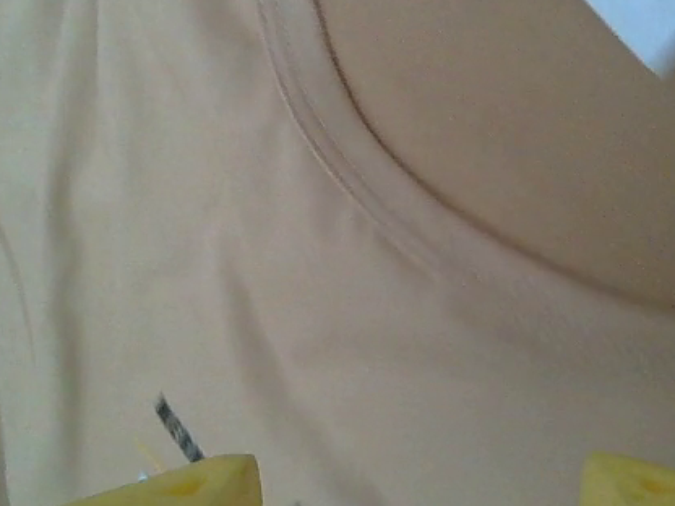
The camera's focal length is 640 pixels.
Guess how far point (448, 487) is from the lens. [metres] 0.143 m
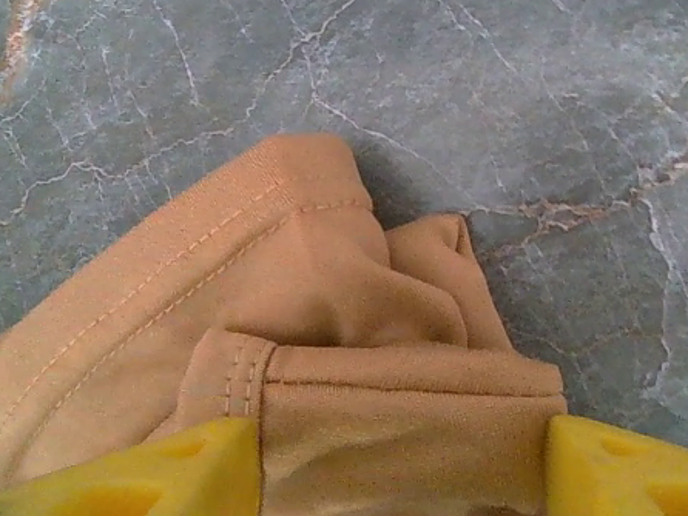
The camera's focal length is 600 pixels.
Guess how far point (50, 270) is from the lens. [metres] 0.167 m
